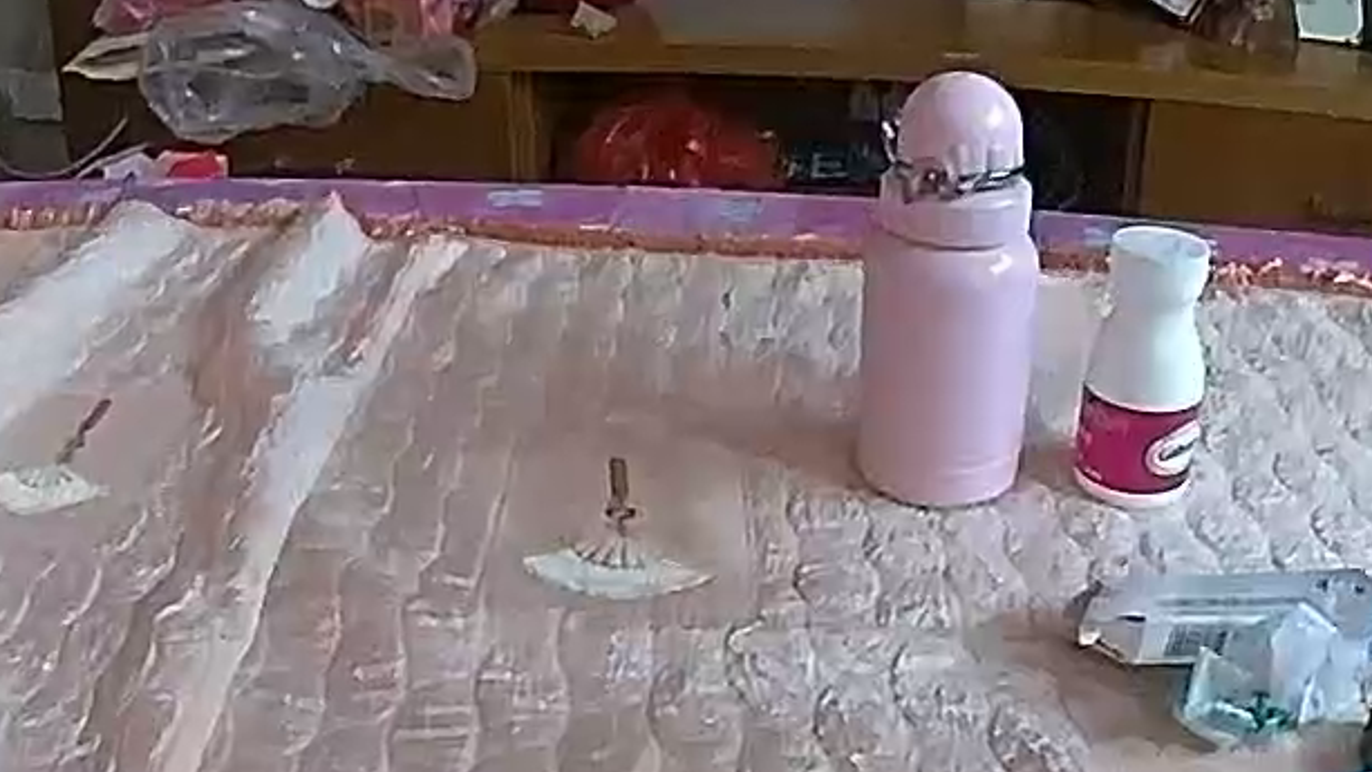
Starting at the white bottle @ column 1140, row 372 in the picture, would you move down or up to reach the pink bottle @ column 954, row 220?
up

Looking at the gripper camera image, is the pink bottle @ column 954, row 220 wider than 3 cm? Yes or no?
yes

